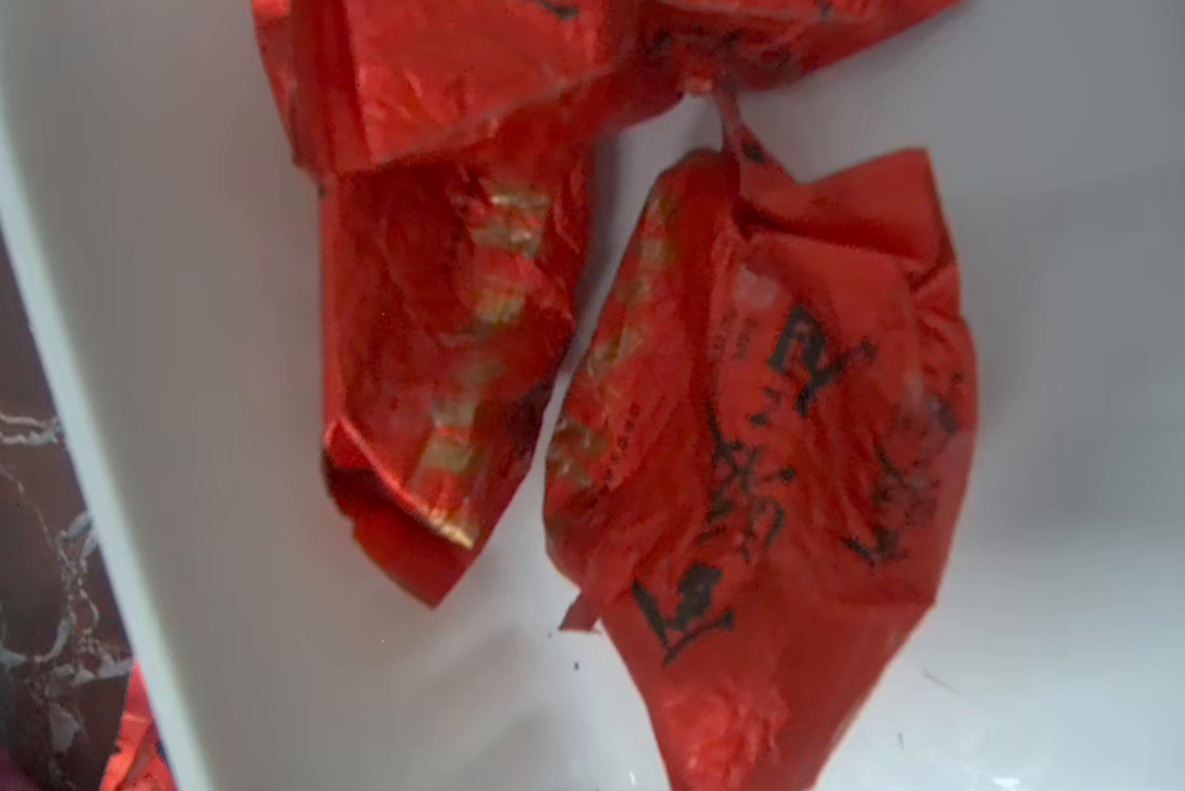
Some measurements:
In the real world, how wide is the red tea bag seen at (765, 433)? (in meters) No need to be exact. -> 0.06 meters
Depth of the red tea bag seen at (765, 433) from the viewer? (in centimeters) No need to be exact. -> 11 centimeters
